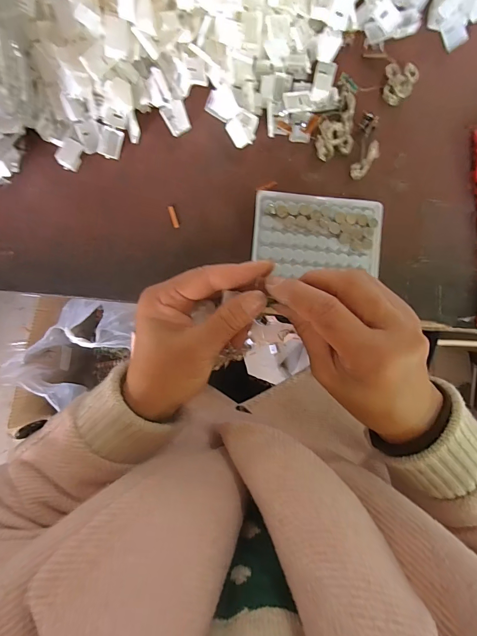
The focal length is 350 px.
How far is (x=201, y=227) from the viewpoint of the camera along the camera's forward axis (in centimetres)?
35.6

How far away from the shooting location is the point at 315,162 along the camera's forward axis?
366 mm

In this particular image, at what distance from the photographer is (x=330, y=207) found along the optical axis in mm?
361

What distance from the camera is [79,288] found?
1.180 feet

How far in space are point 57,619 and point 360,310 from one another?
0.724ft

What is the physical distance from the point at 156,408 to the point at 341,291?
14.7 centimetres

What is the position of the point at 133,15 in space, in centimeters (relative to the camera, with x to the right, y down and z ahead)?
(-8.5, -24.4, 28.3)

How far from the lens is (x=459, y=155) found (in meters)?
0.37

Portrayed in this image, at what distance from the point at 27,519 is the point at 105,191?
0.29 metres

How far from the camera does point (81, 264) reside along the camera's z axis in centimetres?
35.6

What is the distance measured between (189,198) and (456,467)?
1.045ft

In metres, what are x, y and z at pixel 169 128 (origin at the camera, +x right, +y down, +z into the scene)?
(-0.070, -0.191, 0.353)

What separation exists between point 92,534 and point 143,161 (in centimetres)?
31.9

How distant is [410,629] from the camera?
0.499ft

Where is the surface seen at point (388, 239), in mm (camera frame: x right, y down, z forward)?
(155, -82, 363)

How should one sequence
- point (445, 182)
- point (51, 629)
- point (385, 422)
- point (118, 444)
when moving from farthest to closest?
point (445, 182) > point (118, 444) > point (385, 422) > point (51, 629)

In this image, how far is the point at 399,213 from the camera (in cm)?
36.5

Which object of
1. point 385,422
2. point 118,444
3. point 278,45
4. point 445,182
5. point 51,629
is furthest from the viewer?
point 445,182

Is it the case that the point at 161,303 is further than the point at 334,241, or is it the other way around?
the point at 334,241

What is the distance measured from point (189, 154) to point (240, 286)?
0.636ft

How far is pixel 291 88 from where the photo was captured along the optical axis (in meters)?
0.35

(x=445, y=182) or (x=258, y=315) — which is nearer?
(x=258, y=315)

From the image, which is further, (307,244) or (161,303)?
(307,244)
